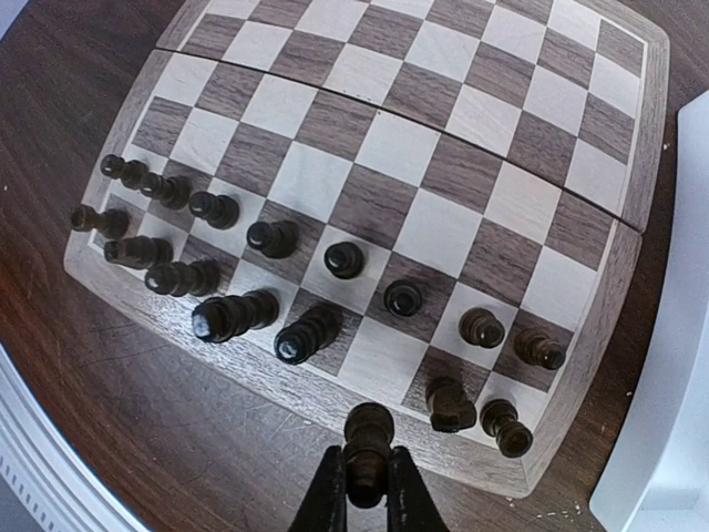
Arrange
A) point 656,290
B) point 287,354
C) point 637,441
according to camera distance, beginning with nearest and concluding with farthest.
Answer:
point 287,354 → point 637,441 → point 656,290

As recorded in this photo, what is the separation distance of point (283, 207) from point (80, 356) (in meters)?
0.179

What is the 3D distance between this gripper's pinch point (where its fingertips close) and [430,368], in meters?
0.070

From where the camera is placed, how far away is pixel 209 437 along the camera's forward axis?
18.7 centimetres

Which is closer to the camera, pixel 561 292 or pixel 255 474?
pixel 561 292

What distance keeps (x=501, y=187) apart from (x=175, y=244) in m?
0.155

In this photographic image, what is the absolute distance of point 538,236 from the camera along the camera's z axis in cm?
15.3

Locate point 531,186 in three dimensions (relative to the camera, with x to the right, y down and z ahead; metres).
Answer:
(0.077, -0.034, 0.155)

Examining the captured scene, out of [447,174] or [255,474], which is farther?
[255,474]

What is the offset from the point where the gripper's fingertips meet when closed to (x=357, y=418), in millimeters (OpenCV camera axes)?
(-3, -6, 18)

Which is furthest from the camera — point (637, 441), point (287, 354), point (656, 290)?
point (656, 290)

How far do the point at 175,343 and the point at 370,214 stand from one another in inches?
4.45

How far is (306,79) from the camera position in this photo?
0.546ft

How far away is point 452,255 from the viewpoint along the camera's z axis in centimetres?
15.7

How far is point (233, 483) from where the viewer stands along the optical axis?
0.606 feet

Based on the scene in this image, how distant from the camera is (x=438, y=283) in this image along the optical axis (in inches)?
6.17

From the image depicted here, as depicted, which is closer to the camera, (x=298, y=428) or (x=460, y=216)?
(x=460, y=216)

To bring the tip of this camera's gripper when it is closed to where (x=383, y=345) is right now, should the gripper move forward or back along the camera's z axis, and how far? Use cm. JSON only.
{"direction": "forward", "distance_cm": 6.6}

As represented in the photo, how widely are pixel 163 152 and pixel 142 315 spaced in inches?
3.33

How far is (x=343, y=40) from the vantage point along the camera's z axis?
0.166 meters

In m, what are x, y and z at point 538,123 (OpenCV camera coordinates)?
(0.084, -0.066, 0.156)

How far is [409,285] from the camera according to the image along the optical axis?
0.462ft

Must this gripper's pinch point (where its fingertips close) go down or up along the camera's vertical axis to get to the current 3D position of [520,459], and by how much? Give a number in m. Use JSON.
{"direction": "down", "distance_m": 0.038}

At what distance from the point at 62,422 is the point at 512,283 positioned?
1.005 feet

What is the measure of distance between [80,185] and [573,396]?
31.7 centimetres

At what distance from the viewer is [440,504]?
174 millimetres

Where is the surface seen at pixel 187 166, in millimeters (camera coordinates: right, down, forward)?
(-86, -48, 170)
